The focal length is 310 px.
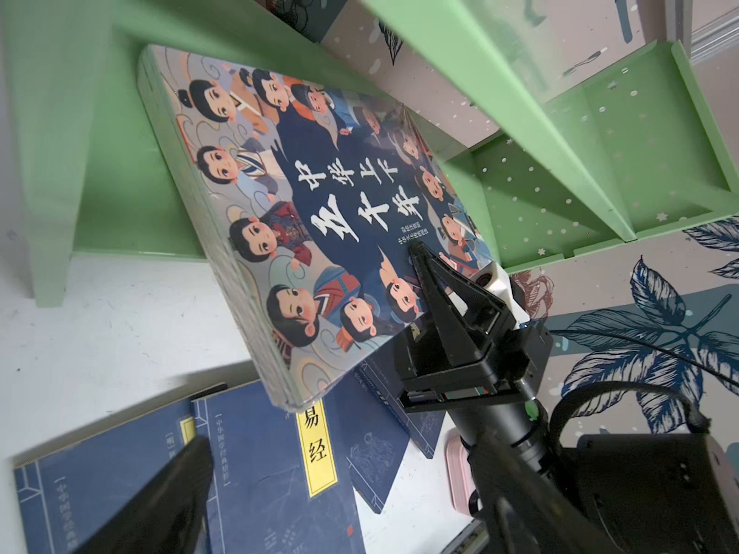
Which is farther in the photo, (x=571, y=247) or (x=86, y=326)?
(x=571, y=247)

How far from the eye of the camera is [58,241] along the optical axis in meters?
0.108

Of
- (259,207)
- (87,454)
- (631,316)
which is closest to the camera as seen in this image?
(259,207)

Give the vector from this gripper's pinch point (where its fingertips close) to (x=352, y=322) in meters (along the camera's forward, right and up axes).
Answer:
(0.065, 0.000, 0.027)

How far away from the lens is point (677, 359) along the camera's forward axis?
63.1 centimetres

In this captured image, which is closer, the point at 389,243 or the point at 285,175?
the point at 285,175

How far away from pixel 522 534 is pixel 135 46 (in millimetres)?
234

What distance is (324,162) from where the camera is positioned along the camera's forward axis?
0.634 feet

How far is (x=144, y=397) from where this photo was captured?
0.225m

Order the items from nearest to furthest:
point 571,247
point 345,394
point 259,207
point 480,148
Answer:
point 259,207 < point 345,394 < point 571,247 < point 480,148

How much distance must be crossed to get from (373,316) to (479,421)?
0.101 meters

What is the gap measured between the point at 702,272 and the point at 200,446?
83.5 centimetres

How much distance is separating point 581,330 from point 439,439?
0.461m

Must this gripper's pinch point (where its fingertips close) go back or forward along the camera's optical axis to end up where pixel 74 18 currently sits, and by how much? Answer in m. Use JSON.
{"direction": "back", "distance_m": 0.049}

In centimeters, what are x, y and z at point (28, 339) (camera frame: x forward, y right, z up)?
(18.4, -22.2, -3.8)

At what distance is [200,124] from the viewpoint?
14.3cm

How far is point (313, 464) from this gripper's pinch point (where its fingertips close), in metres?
0.227

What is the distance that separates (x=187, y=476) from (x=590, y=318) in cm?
83.7

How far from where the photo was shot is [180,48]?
16.0 cm

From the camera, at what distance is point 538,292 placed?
0.802 m

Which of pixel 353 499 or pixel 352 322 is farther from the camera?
pixel 353 499

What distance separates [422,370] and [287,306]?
11.3 cm

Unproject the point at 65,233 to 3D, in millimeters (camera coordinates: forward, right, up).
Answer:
(104, -110, 15)

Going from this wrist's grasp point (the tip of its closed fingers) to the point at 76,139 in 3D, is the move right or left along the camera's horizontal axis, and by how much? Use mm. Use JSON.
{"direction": "left", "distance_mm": 59}

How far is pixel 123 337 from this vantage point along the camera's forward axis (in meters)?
0.222

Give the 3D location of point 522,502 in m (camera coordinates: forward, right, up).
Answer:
(0.075, 0.034, -0.048)

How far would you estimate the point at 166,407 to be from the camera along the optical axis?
0.223m
